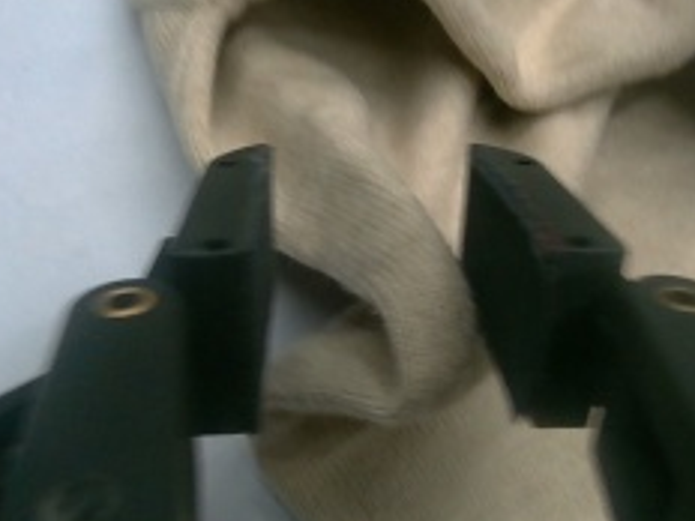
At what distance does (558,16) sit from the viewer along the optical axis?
0.164 m

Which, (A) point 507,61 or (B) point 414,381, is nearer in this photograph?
(B) point 414,381

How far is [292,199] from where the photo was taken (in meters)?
0.120

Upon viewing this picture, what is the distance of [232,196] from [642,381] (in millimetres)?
57

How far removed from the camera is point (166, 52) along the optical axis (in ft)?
0.469

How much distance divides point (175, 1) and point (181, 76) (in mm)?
22

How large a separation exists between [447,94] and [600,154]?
0.046 metres

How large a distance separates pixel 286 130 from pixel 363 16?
50 millimetres

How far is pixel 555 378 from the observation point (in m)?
0.085

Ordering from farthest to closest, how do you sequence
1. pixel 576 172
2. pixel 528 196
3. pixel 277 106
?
pixel 576 172
pixel 277 106
pixel 528 196

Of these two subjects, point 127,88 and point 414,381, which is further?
point 127,88

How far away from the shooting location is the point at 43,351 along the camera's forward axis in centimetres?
12.4

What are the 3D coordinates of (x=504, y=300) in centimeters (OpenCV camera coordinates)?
(2.2, 0.6, 9.3)

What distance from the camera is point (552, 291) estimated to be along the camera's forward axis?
0.080m

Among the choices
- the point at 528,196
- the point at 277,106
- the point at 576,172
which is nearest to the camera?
the point at 528,196

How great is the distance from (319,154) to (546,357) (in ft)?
0.182

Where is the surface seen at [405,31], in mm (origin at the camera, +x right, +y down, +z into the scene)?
(14, -57, 159)

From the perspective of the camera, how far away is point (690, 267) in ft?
0.506

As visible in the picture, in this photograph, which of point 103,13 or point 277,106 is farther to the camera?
point 103,13

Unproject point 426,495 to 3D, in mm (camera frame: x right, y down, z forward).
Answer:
(13, 39, 109)

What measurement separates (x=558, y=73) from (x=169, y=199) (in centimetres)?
9.7

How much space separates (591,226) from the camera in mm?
86

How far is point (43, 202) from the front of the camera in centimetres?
14.1
